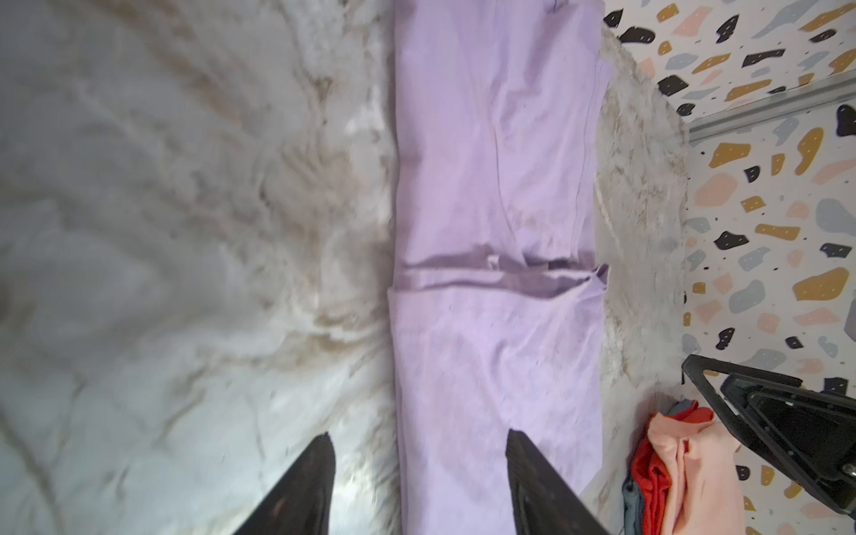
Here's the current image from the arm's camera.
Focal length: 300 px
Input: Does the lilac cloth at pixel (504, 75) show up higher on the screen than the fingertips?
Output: yes
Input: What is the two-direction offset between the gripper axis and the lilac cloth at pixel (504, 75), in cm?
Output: right: 6.4 centimeters, up: 11.5 centimeters
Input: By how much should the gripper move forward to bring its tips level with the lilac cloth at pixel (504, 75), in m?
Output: roughly 0.200 meters
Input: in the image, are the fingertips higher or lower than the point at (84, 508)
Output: higher
